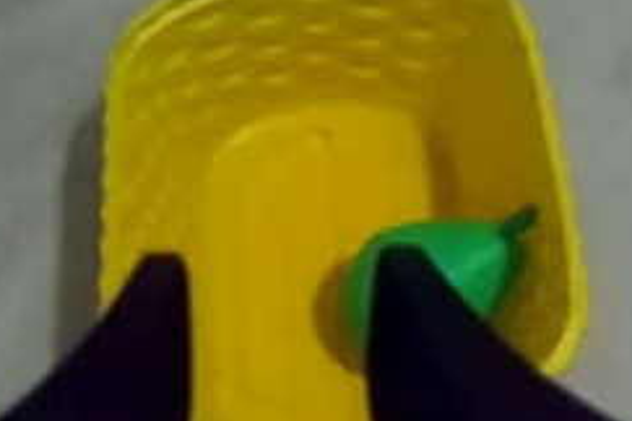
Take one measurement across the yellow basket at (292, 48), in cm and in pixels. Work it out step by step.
Actual span ~ 20.0 cm
Edges: (100, 257), (568, 172)
Apparent span = sqrt((568 - 100)**2 + (257 - 172)**2) = 476 px
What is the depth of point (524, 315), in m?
0.406
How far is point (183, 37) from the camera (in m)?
0.492
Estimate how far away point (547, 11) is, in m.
0.580
